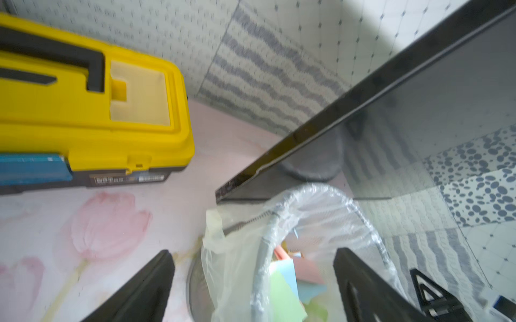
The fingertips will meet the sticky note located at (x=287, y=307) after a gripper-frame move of 40 millimetres right, 163 millimetres down and 56 millimetres forward.
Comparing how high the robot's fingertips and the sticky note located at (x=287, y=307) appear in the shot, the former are higher.
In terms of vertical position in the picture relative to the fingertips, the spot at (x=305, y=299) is further down.
